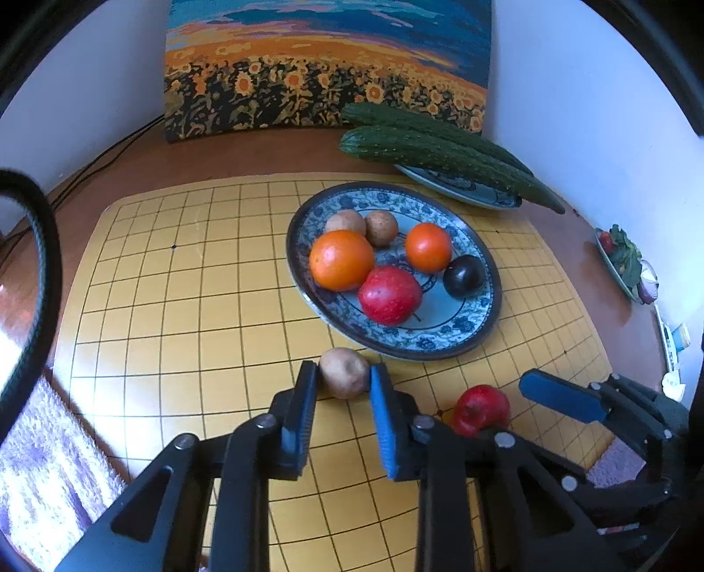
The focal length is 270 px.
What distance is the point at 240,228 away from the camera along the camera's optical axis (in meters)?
0.178

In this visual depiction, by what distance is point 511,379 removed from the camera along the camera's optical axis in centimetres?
14.6

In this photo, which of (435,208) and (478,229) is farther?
(478,229)

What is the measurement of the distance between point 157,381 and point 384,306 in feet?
0.405

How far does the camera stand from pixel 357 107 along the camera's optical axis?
0.255m

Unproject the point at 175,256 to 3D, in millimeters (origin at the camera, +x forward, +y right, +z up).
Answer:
(156, -111, 29)

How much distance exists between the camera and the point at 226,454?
62 mm

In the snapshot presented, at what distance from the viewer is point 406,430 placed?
0.248 feet

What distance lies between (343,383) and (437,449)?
0.177 ft

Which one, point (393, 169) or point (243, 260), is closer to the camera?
point (243, 260)

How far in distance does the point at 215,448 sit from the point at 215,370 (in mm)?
59

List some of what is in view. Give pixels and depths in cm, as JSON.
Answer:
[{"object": "brown fruit", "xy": [344, 372], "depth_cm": 11.3}, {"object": "brown wooden counter", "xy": [132, 154], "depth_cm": 23.1}, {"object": "sunflower painting", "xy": [326, 71], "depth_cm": 25.3}, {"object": "yellow mat", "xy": [176, 308], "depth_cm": 13.7}, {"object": "plate", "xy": [484, 317], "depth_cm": 15.4}]

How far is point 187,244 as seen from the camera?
0.162 metres

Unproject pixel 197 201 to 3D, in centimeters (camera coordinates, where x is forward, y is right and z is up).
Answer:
(18.7, -11.6, 8.0)

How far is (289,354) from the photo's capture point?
0.443 feet

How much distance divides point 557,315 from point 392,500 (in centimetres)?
21.0

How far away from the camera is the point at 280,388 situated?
12.5 cm
